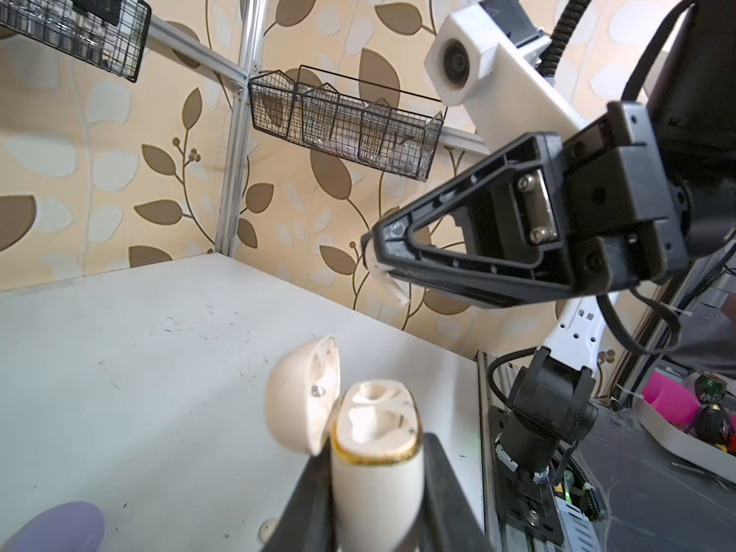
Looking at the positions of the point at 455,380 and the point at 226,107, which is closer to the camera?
the point at 455,380

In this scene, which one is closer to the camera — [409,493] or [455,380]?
[409,493]

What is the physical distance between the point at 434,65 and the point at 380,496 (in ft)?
0.60

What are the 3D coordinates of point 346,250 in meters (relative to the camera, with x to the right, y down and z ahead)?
(-0.053, -0.059, 0.789)

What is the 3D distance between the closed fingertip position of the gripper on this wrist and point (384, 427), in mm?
24

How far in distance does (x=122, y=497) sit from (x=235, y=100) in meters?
0.77

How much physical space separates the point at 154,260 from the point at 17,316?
0.29 metres

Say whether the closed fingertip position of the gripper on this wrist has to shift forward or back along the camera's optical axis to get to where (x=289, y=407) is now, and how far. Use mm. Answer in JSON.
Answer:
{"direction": "back", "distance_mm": 20}

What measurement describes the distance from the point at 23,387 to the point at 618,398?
36.74 inches

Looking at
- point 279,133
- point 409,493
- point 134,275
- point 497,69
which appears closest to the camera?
point 409,493

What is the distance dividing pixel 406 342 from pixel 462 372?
0.407 ft

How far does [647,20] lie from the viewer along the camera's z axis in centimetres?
52.7

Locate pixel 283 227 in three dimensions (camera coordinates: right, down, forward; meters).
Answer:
(-0.224, -0.120, 0.836)

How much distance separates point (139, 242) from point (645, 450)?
1.04 metres

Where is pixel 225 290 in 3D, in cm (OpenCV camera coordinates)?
(-29.3, 2.8, 64.7)

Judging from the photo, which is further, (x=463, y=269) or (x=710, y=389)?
(x=710, y=389)

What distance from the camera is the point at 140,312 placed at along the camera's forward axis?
503 millimetres

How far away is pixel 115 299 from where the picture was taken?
1.696ft

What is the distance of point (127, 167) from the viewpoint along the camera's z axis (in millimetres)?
596

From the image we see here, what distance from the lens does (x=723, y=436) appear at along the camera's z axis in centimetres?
54.8

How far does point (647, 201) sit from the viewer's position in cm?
10.5

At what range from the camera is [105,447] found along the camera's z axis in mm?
299

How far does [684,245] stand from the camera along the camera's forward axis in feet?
0.35

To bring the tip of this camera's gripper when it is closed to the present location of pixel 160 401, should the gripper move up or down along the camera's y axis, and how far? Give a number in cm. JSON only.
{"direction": "down", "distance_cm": 8.3}

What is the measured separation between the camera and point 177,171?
2.268ft

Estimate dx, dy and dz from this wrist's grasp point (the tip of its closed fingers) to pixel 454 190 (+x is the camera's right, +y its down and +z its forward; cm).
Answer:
(3.4, -8.5, 3.4)

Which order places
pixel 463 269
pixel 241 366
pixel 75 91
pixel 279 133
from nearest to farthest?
pixel 463 269 < pixel 241 366 < pixel 75 91 < pixel 279 133
